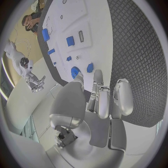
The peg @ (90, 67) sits 13.1 cm from the camera.
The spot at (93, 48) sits 10.8 cm from the camera.
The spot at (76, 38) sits 11.1 cm from the camera.
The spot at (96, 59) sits 12.4 cm from the camera.
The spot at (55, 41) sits 17.4 cm from the camera.
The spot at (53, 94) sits 127.7 cm from the camera.
